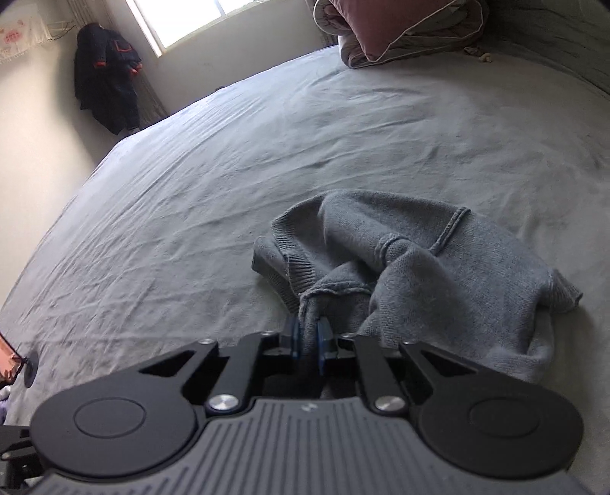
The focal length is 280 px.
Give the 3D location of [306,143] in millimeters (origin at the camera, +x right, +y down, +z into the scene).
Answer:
(-1, -171, 403)

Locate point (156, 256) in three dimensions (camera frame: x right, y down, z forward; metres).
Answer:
(-0.208, 0.001, 0.350)

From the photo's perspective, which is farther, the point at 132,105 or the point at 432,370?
the point at 132,105

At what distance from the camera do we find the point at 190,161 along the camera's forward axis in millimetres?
565

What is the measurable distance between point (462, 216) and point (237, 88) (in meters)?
1.186

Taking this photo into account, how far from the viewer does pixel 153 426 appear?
0.151 feet

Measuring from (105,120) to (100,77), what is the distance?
39.9 cm

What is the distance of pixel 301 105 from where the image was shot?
540mm

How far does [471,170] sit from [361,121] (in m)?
0.204

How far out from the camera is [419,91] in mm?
397

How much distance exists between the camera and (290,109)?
21.74 inches

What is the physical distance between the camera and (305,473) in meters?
0.039

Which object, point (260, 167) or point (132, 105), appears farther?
point (132, 105)

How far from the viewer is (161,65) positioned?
1838 mm

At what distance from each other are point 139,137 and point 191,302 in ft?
4.937

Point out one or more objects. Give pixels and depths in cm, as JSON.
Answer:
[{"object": "bedsheet", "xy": [191, 191], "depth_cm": 44.8}, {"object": "sweater", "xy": [438, 247], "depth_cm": 17.1}]

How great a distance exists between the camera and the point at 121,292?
1.090 ft
